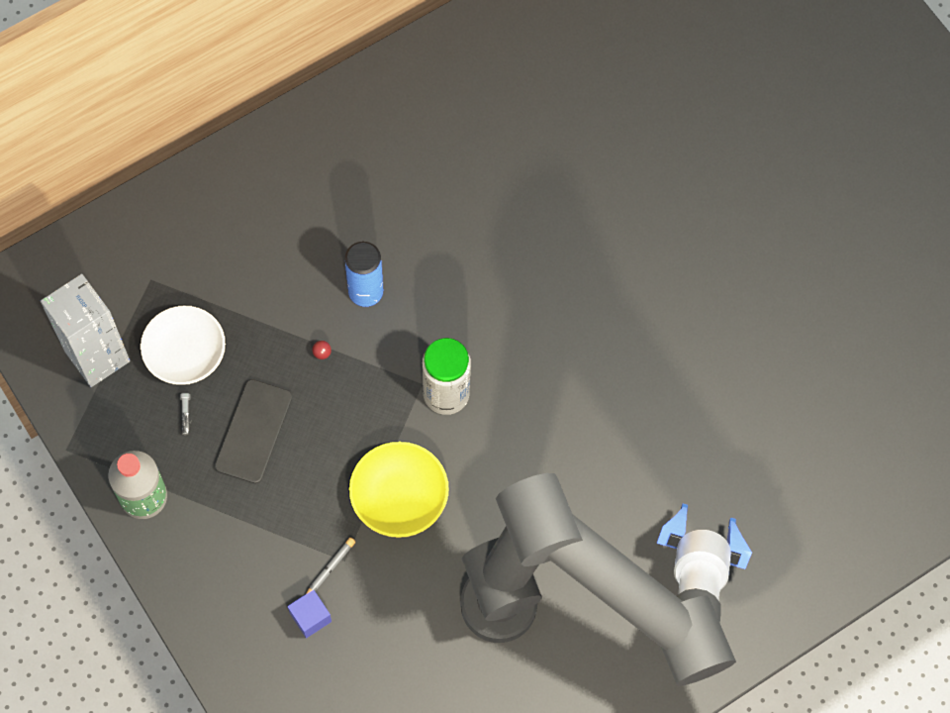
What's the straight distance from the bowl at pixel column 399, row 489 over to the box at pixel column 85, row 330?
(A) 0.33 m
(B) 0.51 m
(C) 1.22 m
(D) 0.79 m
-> (B) 0.51 m
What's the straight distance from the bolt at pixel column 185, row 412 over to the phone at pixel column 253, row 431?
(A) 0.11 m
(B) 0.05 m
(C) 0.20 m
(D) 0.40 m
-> (A) 0.11 m
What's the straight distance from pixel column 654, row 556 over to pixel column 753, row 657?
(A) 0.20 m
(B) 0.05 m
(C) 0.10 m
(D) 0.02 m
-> (A) 0.20 m
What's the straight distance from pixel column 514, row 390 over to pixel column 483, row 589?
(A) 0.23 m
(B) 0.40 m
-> (B) 0.40 m
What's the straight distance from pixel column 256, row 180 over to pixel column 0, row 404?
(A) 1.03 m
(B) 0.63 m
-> (A) 1.03 m
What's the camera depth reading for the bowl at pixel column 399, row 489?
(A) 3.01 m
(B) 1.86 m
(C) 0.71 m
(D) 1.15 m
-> (A) 3.01 m
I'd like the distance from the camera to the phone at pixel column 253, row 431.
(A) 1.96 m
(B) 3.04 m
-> (B) 3.04 m
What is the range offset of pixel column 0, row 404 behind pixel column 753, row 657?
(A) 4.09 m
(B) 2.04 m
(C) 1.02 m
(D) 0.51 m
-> (C) 1.02 m
